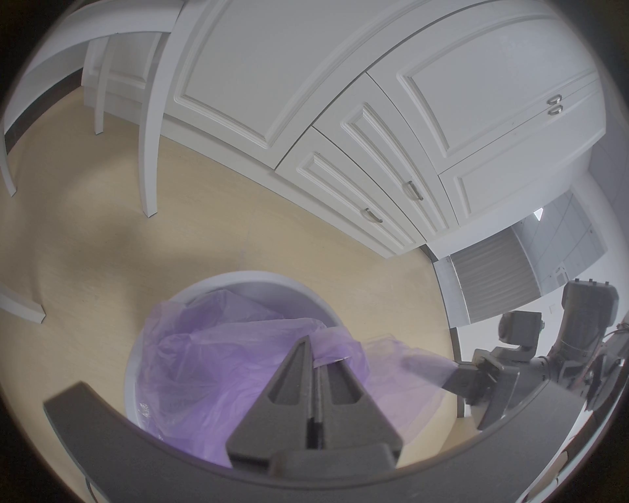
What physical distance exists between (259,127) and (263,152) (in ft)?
0.242

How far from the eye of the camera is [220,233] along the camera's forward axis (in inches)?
15.28

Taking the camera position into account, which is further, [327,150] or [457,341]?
[457,341]

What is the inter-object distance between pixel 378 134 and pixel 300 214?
0.372 m

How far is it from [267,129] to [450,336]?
8.211 feet

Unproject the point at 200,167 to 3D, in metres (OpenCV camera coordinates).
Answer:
(-0.335, -0.250, 0.410)

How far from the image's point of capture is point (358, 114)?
0.338m

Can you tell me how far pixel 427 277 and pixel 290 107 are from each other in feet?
6.304

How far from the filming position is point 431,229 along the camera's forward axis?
703 millimetres

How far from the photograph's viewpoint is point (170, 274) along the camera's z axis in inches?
10.91

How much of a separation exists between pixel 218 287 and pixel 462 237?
7.927 ft

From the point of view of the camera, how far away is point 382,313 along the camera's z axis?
0.720 meters

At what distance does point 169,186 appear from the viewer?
0.330m

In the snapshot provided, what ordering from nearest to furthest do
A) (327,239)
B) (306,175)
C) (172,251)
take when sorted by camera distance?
(172,251) → (306,175) → (327,239)

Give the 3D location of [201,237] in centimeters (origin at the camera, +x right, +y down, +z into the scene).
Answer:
(-26.3, -3.6, 35.1)

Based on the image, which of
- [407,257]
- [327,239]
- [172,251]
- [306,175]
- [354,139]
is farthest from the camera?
[407,257]

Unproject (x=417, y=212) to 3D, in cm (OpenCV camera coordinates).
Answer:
(41.8, -16.5, 61.8)

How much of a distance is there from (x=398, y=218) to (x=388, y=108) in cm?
43.7

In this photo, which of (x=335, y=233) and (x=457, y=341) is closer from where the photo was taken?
(x=335, y=233)

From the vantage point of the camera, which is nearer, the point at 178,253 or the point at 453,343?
the point at 178,253

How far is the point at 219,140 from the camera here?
1.284ft

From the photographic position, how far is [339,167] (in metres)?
0.477

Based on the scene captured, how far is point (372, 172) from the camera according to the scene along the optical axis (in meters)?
0.482
